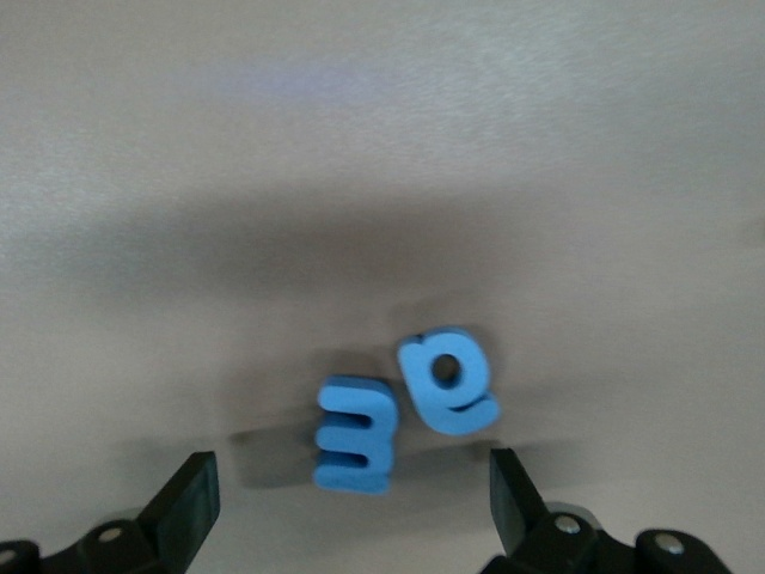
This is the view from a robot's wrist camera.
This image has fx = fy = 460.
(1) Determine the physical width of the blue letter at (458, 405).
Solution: 0.9 inches
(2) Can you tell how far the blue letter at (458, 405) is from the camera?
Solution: 5.3 inches
